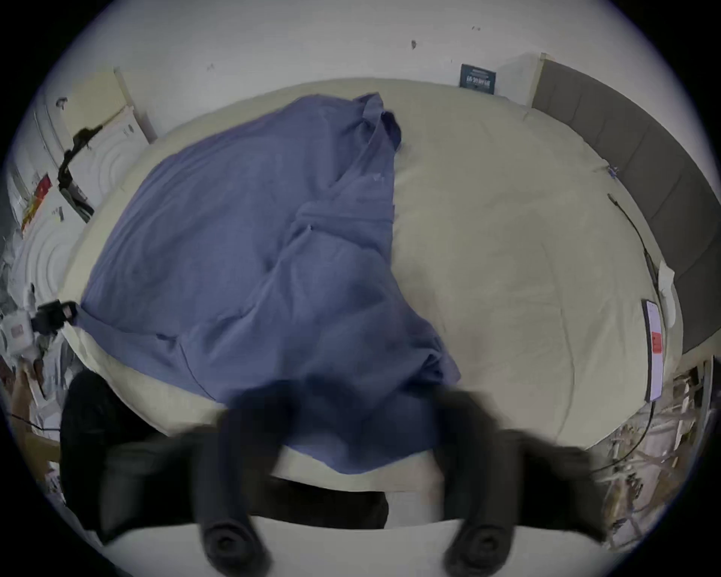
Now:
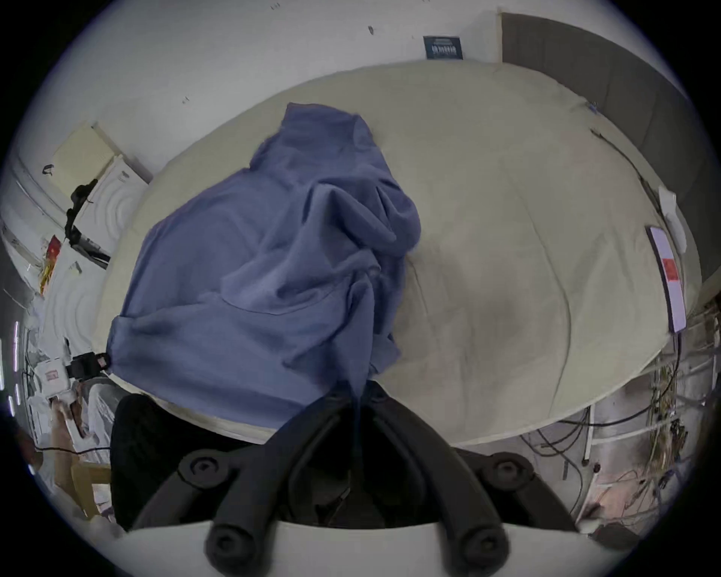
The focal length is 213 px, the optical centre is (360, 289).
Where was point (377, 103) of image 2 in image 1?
[413, 118]
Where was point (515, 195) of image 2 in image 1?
[544, 254]
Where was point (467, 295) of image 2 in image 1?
[492, 356]
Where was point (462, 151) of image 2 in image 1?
[498, 194]
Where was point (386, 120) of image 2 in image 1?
[422, 138]
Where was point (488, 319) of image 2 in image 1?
[507, 384]
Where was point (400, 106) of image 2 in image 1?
[436, 128]
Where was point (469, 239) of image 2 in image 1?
[500, 295]
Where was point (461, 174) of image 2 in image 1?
[497, 219]
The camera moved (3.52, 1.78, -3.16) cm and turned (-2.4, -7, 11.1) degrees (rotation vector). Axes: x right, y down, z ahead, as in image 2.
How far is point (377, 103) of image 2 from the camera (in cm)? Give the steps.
In image 1: (413, 118)
Lens distortion: too large to triangulate
Depth by eye: about 30.7 cm
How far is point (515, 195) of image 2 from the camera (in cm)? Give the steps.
In image 1: (544, 254)
Lens distortion: too large to triangulate
Depth by eye: about 17.0 cm
